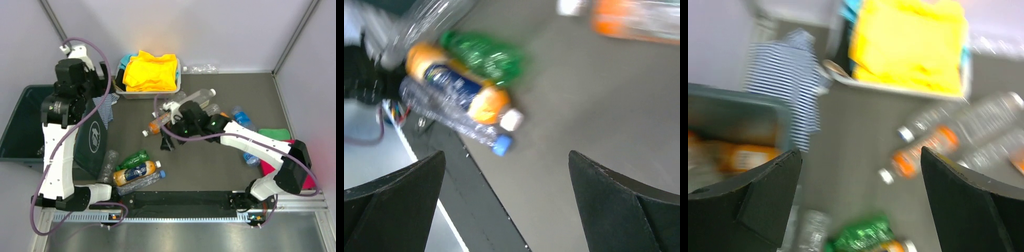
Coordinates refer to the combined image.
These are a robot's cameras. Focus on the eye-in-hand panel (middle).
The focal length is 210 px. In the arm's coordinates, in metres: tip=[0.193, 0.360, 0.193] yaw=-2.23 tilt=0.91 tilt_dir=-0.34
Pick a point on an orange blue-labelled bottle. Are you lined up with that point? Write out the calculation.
Orange blue-labelled bottle: at (457, 86)
Going straight down, the gripper lands at: (552, 138)
Gap right in the picture ≈ -0.132 m
Gap up in the picture ≈ 0.077 m
Picture right, in the arm's axes = (cos(yaw), sin(yaw)) = (cos(-2.23), sin(-2.23)) = (-0.612, -0.790)
Picture up, in the arm's axes = (-sin(yaw), cos(yaw)) = (0.790, -0.612)
Move = gap right × picture right + gap up × picture up = -0.132 × (-0.612, -0.790) + 0.077 × (0.790, -0.612) = (0.142, 0.057) m
Target = tip + move = (0.193, 0.360) + (0.142, 0.057) = (0.335, 0.417) m
Length of the move = √(0.142² + 0.057²) = 0.153 m
Lined up (within 0.02 m)? 0.153 ≥ 0.02, so no
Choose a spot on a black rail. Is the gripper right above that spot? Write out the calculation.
Black rail: at (475, 210)
Going straight down, the gripper lands at: (552, 138)
Gap right in the picture ≈ -0.142 m
Gap up in the picture ≈ -0.139 m
Picture right, in the arm's axes = (cos(yaw), sin(yaw)) = (cos(-2.23), sin(-2.23)) = (-0.612, -0.790)
Picture up, in the arm's axes = (-sin(yaw), cos(yaw)) = (0.790, -0.612)
Move = gap right × picture right + gap up × picture up = -0.142 × (-0.612, -0.790) + (-0.139) × (0.790, -0.612) = (-0.023, 0.197) m
Target = tip + move = (0.193, 0.360) + (-0.023, 0.197) = (0.170, 0.557) m
Length of the move = √((-0.023)² + 0.197²) = 0.198 m
Lined up (within 0.02 m)? 0.198 ≥ 0.02, so no
